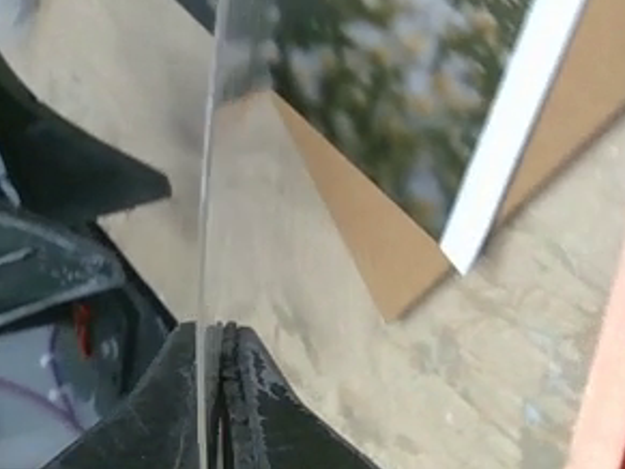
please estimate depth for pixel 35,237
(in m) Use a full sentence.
The estimated depth of pixel 35,237 from the camera is 0.354 m.
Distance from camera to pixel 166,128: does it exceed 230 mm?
Yes.
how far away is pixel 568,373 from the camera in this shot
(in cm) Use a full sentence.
The camera sees pixel 568,373 at a depth of 30.4 cm.
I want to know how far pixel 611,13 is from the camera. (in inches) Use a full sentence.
In this image, the depth of pixel 611,13 is roughly 10.4 in.
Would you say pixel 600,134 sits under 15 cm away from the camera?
No.
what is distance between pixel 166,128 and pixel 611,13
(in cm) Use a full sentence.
The distance separating pixel 166,128 and pixel 611,13 is roughly 28.9 cm.
